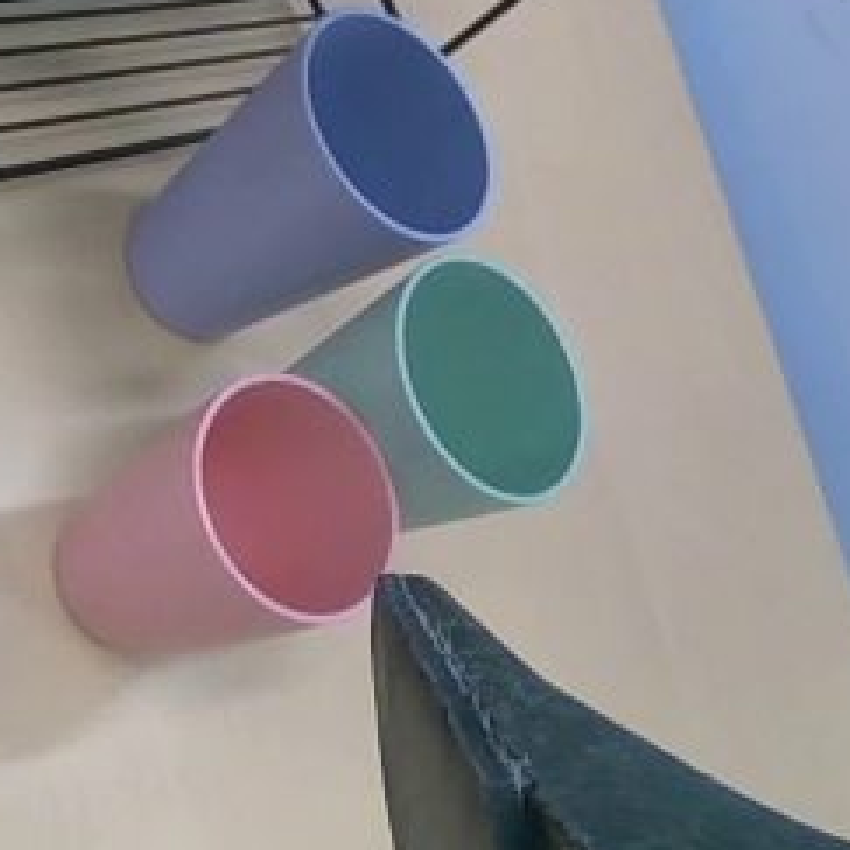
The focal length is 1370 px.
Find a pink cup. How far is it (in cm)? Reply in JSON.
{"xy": [148, 578], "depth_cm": 42.0}
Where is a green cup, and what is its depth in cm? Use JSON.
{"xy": [459, 376], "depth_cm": 49.5}
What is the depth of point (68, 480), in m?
0.486
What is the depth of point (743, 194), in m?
0.843
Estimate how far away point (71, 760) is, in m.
0.454
